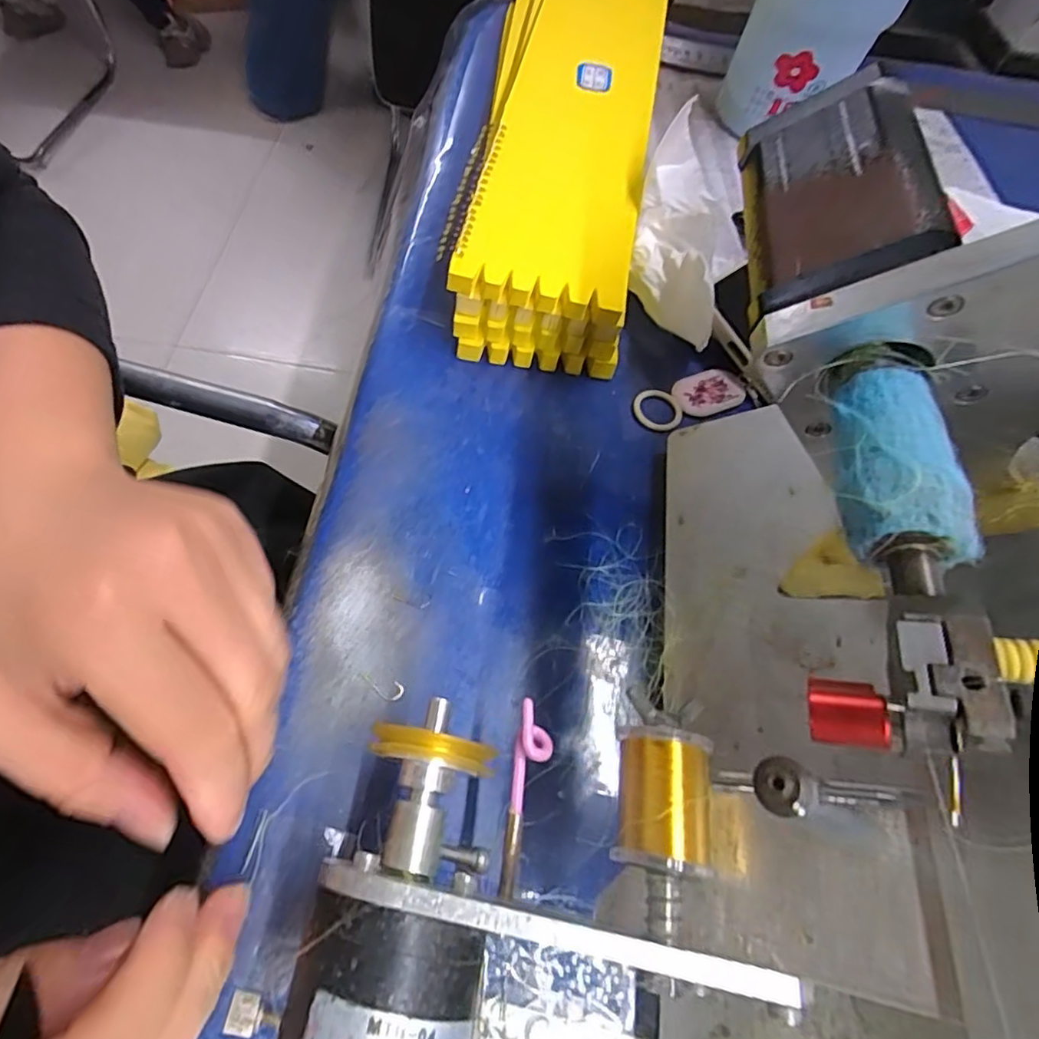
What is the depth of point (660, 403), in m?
0.301
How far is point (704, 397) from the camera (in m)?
0.307
